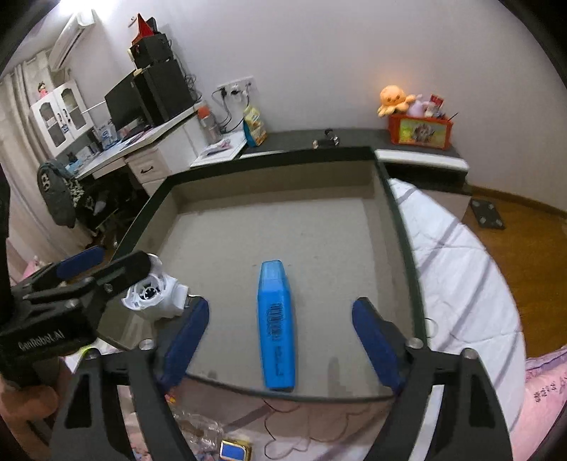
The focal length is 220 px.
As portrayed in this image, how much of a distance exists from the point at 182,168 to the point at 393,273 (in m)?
1.21

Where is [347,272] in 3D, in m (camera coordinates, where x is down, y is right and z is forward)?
(0.025, 0.059, 0.184)

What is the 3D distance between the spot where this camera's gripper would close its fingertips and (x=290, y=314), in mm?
30

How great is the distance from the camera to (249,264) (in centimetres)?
21.4

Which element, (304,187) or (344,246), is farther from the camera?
(304,187)

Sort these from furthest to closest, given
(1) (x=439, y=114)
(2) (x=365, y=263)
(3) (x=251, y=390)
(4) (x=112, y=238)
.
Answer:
(4) (x=112, y=238), (1) (x=439, y=114), (2) (x=365, y=263), (3) (x=251, y=390)

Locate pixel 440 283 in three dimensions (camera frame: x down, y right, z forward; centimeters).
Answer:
(3.5, 14.1, 15.1)

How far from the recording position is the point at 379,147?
89.2 cm

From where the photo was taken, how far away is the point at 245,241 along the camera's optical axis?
9.24 inches

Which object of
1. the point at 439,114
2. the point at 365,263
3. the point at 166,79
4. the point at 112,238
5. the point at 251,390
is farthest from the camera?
the point at 112,238

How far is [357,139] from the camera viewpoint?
977 mm

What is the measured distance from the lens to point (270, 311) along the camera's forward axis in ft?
0.51

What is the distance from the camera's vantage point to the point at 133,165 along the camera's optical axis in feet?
3.26

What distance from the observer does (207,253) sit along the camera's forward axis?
0.24 meters

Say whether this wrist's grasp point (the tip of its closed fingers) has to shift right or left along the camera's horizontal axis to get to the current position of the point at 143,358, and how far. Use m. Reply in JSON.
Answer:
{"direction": "left", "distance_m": 0.050}

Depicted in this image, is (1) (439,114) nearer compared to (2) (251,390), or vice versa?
(2) (251,390)

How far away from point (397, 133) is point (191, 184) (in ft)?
3.28

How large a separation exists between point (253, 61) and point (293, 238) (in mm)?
1231

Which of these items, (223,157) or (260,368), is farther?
(223,157)

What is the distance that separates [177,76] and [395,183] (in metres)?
1.36

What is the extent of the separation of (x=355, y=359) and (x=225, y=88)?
143.4cm

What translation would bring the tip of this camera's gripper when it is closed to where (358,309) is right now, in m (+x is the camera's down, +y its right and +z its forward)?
(-0.004, 0.038, -0.030)

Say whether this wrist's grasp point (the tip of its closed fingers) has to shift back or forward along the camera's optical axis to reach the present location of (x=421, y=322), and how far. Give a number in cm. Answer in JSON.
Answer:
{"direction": "back", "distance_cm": 3.3}

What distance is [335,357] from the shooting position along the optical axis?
0.14 m

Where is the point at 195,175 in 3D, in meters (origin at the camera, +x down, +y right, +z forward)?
(-0.093, -0.115, 0.276)

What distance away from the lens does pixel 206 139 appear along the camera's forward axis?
123.4cm

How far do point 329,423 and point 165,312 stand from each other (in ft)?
0.52
